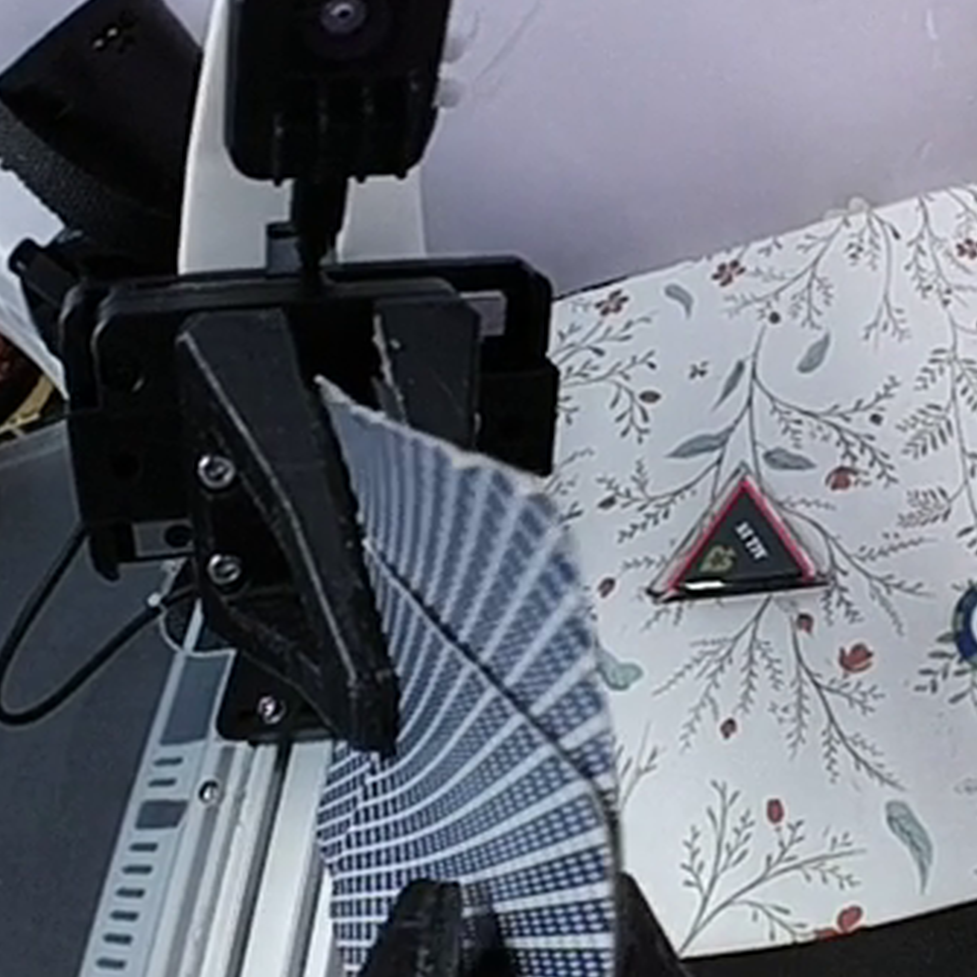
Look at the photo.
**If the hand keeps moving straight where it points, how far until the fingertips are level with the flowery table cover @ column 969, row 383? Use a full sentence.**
Along the gripper's pointing direction, the flowery table cover @ column 969, row 383 lies ahead of the fingertips by 0.280 meters.

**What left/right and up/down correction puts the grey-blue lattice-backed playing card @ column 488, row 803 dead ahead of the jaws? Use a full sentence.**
The end effector points straight at the grey-blue lattice-backed playing card @ column 488, row 803 after shifting 0.003 meters to the left and 0.020 meters up.

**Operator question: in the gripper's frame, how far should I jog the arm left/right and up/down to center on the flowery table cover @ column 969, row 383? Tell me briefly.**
Go 0.191 meters to the right and 0.065 meters down.

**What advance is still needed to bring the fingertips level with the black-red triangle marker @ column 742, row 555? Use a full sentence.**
The gripper's remaining advance to be level with the black-red triangle marker @ column 742, row 555 is 0.243 meters.

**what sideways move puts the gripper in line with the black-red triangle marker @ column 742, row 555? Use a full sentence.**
The lateral move that lines the hand up with the black-red triangle marker @ column 742, row 555 is 0.090 meters to the right.

